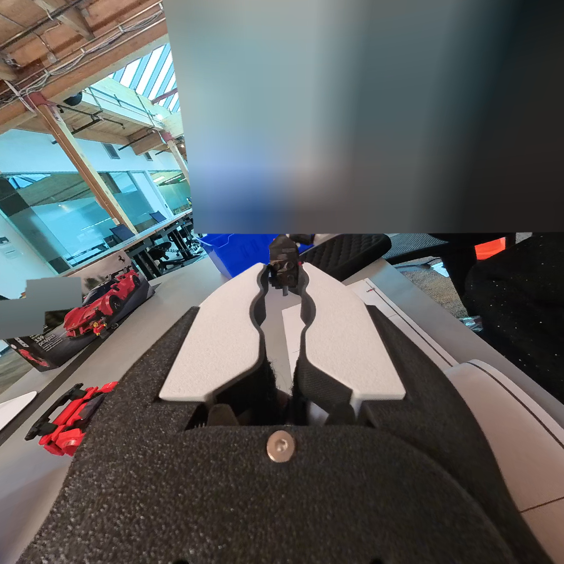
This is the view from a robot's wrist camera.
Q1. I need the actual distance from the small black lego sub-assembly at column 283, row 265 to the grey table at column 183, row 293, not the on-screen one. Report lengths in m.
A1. 0.513 metres

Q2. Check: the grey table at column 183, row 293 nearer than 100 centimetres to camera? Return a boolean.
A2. true

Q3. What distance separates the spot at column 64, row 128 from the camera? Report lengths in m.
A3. 3.692 metres

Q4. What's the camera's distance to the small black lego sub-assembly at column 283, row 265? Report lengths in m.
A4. 0.137 metres

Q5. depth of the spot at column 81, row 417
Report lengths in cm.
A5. 24.5 centimetres

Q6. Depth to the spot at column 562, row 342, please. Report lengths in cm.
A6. 19.7 centimetres

